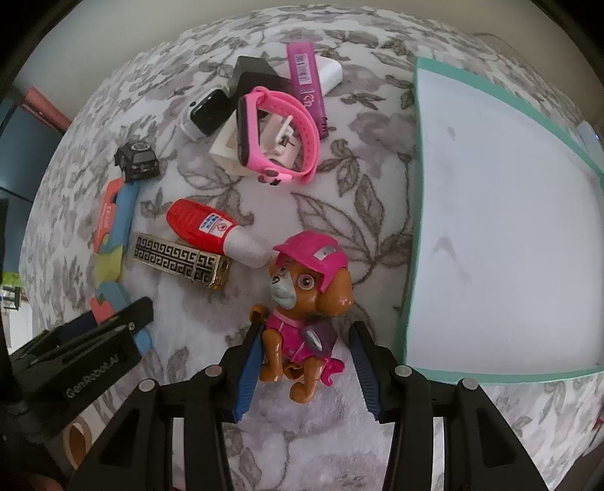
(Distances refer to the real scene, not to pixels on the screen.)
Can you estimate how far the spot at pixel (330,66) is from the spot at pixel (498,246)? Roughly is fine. 184 millimetres
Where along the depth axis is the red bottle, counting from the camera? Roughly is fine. 128 millimetres
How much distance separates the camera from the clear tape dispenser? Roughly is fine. can't see any clear tape dispenser
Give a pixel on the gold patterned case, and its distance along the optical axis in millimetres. (181,261), 132 millimetres
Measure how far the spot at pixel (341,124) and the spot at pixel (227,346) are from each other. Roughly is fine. 175 millimetres
